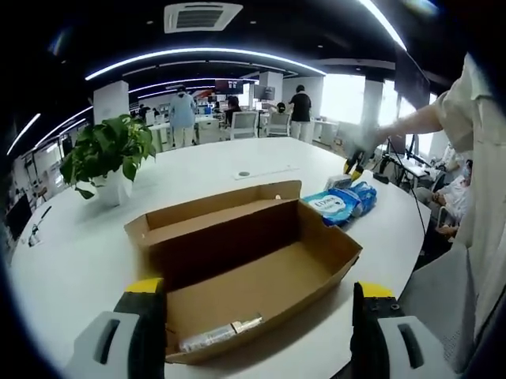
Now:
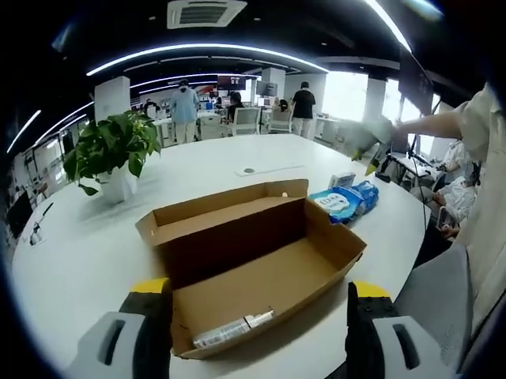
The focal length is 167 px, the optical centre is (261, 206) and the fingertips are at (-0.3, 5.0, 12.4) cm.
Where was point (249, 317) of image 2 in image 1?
[237, 323]
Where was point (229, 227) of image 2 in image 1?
[219, 229]
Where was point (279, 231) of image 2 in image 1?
[272, 234]
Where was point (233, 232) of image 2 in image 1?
[224, 234]
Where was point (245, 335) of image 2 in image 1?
[232, 340]
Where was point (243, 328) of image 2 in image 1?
[230, 334]
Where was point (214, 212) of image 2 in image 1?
[207, 215]
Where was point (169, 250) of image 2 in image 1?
[161, 252]
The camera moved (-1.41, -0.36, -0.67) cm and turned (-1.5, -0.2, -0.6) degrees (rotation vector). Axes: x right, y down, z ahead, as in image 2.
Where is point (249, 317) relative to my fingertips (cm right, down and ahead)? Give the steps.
In image 1: (237, 323)
Lens distortion: too large to triangulate
Depth by eye ≈ 18.5 cm
Right of the camera ≈ -1.5 cm
Down from the camera ≈ 14.6 cm
From the fingertips = (right, down, depth) - fingertips = (-1.5, 14.6, 18.5) - (-0.3, 5.0, 12.4) = (-1.2, 9.6, 6.1) cm
Between the fingers? no
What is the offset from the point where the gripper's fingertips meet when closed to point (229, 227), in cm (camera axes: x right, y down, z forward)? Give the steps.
In image 1: (219, 229)
Lens distortion: small
With the camera's turn undone = (219, 229) rotated by (1.5, 0.2, 0.6) degrees = (220, 224)
Disparity in x = 220 - 229 = -9 px, too small to triangulate
Depth by eye ≈ 25.5 cm
Right of the camera = (x - centre x) · depth / focal length = (229 - 261) · 25.5 / 167 = -4.9 cm
Down from the camera = (y - centre y) · depth / focal length = (227 - 206) · 25.5 / 167 = 3.2 cm
From the fingertips = (right, down, depth) - fingertips = (-4.9, 3.2, 25.5) - (-0.3, 5.0, 12.4) = (-4.6, -1.8, 13.1) cm
Between the fingers? no
